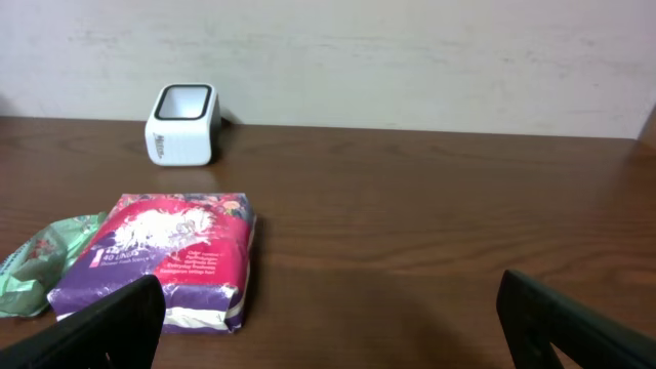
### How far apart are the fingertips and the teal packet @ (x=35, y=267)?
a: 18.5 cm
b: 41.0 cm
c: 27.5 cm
c

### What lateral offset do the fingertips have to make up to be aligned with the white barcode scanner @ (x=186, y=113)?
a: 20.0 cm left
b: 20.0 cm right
a

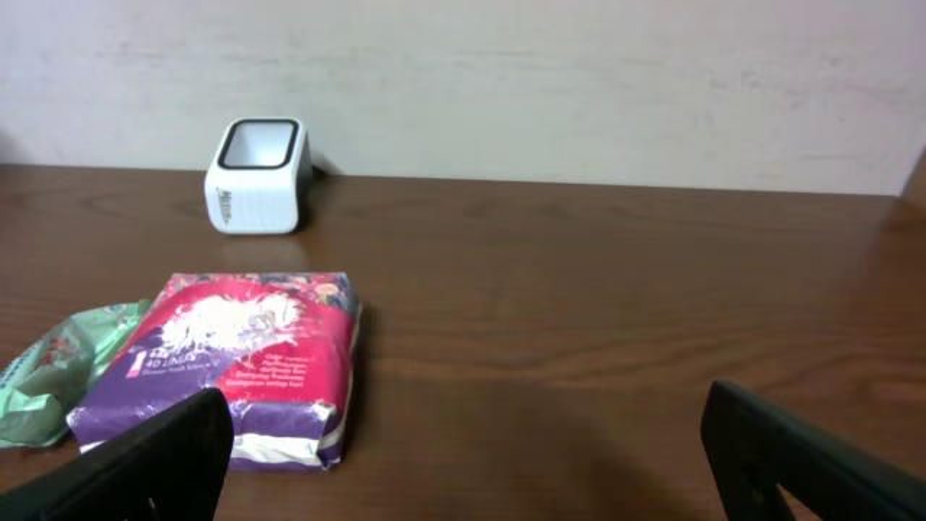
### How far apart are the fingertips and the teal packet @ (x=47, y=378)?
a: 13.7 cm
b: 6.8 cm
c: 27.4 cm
c

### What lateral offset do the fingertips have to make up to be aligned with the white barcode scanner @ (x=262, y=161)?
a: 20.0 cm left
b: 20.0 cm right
a

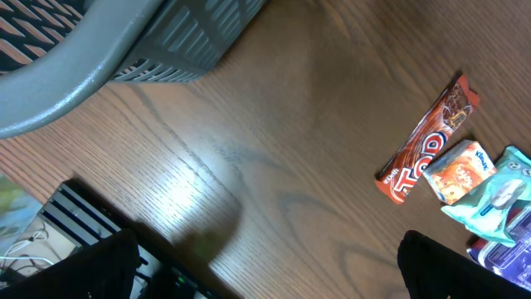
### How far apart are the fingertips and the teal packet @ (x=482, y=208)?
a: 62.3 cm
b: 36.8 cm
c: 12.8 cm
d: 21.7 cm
b

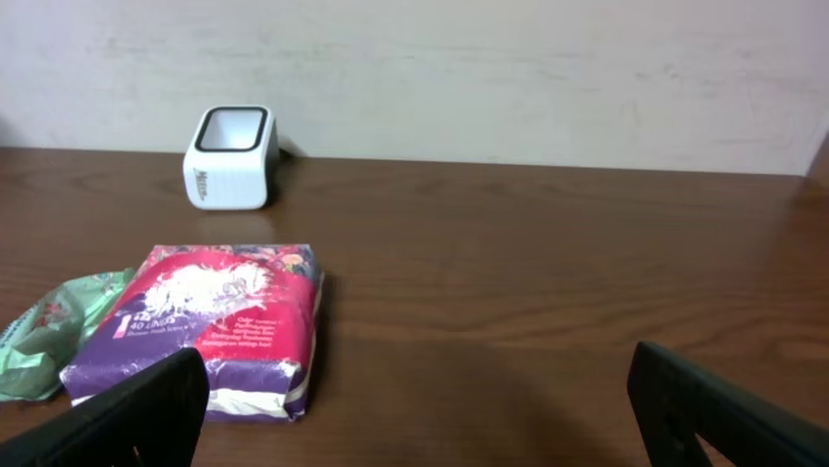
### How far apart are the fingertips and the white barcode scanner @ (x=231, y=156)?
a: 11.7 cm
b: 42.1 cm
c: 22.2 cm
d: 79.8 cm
b

